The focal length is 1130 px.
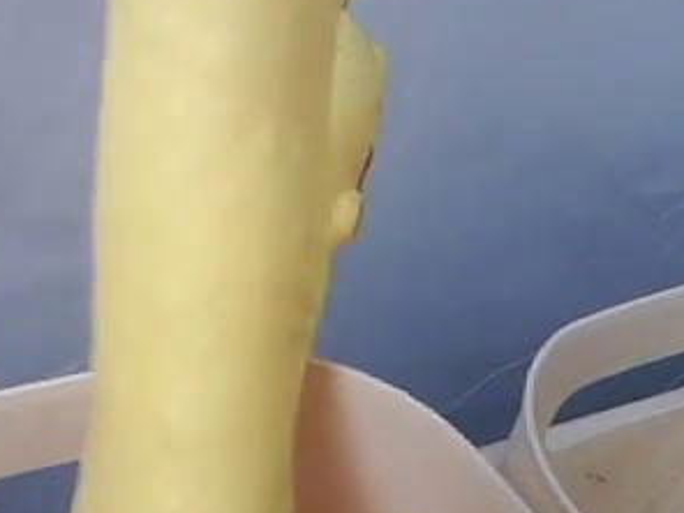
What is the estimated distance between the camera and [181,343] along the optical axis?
0.100 metres

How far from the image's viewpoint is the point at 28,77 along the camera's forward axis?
398 millimetres

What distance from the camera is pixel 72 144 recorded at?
0.427 metres

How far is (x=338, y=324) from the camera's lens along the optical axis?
582 mm

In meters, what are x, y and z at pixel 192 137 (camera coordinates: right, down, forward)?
(-0.013, -0.010, 0.096)

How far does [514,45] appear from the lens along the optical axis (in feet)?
1.678

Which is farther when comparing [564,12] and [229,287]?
[564,12]

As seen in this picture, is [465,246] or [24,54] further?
[465,246]

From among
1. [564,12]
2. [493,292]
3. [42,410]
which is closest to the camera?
[42,410]

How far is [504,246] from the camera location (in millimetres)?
607

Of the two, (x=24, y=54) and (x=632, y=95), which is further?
(x=632, y=95)

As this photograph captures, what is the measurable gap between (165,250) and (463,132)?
17.49 inches

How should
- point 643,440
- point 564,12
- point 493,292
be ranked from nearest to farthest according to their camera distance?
point 643,440 < point 564,12 < point 493,292

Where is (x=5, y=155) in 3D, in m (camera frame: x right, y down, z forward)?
(-0.125, -0.038, 0.414)

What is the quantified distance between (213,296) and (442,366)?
559mm

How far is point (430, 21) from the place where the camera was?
479 millimetres

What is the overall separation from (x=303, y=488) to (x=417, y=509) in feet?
0.098

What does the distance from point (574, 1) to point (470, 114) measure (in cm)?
6.3

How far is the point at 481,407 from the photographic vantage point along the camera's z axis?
70.2cm

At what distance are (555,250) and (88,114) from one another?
298 mm

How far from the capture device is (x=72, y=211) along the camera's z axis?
44.7cm

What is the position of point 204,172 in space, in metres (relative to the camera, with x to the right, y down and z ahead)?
(-0.012, -0.007, 0.097)

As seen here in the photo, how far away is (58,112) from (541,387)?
209mm
